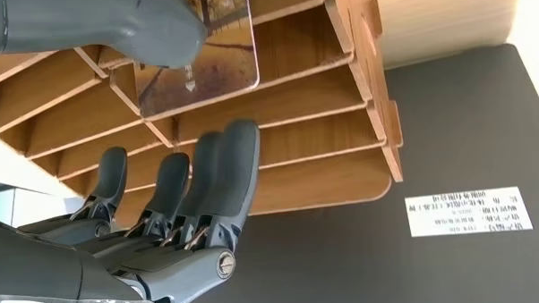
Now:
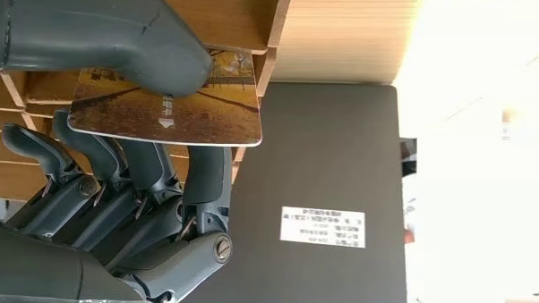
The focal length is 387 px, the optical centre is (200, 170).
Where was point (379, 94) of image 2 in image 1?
[496, 56]
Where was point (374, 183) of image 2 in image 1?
[520, 151]
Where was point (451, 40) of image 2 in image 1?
out of view
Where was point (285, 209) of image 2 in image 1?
[409, 200]
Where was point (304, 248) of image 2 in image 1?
[447, 242]
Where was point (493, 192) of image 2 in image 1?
out of view
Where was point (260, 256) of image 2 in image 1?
[391, 258]
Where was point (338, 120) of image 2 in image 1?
[450, 92]
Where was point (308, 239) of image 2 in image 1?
[448, 230]
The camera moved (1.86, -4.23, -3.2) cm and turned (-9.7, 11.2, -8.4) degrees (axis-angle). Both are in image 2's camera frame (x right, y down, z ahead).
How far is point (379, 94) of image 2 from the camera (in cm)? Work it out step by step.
Match in image 1: (496, 56)
Lens distortion: small
With the camera's turn undone = (496, 56) rotated by (9.7, -11.2, 8.4) degrees = (419, 37)
Disparity in y = 37 - 94 = -57 px
Pixels from centre = 37 - 170 = -133 px
Depth = (focal length * move down - pixels from centre * move ahead) / disparity = (387 * (-4.23) - (-133) * (-3.2)) / (-57) = (-1637.01 - 425.6) / (-57) = -2062.61 / (-57) = 36.2 cm
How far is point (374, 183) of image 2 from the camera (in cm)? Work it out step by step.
Match in image 1: (520, 151)
Lens distortion: small
With the camera's turn undone = (520, 151) rotated by (9.7, -11.2, 8.4) degrees = (416, 128)
Disparity in y = 128 - 183 = -55 px
Pixels from centre = 128 - 170 = -42 px
Depth = (focal length * move down - pixels from centre * move ahead) / disparity = (387 * (-4.23) - (-42) * (-3.2)) / (-55) = (-1637.01 - 134.4) / (-55) = -1771.41 / (-55) = 32.2 cm
